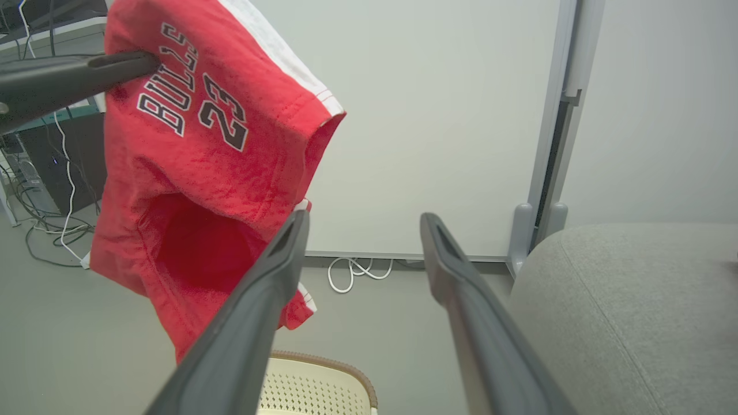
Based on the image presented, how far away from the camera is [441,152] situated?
65.9cm

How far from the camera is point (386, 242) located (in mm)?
801

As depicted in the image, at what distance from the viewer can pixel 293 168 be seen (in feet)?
0.463

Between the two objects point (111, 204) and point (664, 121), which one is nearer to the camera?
point (111, 204)

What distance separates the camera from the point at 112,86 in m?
0.136

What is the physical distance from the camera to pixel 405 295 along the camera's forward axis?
0.770 meters

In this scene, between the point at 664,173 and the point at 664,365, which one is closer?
the point at 664,365

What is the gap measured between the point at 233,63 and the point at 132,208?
89mm

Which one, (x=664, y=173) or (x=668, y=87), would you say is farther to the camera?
(x=664, y=173)

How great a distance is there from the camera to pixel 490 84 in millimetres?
578

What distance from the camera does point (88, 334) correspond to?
0.730m

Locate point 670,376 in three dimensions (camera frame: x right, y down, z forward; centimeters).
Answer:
(24.1, 13.5, 20.5)

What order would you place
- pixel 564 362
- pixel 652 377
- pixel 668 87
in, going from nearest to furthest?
pixel 652 377 < pixel 564 362 < pixel 668 87

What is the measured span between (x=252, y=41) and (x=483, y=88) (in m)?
0.568

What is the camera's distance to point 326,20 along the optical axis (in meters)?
0.572

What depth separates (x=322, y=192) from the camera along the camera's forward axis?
0.760 metres

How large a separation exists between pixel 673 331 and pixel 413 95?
21.53 inches

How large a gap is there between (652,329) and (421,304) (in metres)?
0.534

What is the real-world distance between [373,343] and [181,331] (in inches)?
22.16

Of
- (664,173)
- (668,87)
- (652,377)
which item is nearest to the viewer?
(652,377)

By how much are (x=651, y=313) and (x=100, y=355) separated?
1059 millimetres

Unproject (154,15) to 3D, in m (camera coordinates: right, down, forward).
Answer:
(-0.097, -0.088, 0.123)

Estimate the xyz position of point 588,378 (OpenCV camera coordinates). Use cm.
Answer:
(21.1, 16.4, 25.5)
